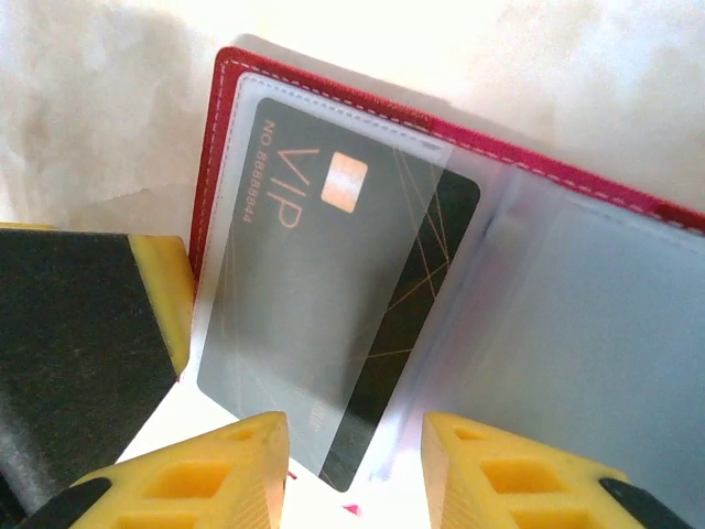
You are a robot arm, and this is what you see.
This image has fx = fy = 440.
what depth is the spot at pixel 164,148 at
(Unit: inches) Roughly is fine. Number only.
5
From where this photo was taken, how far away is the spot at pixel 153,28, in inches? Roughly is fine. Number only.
5
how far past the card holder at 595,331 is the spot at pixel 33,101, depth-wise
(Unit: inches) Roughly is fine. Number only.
3
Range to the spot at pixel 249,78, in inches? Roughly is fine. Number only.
4
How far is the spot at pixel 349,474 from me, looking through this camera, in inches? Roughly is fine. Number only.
5
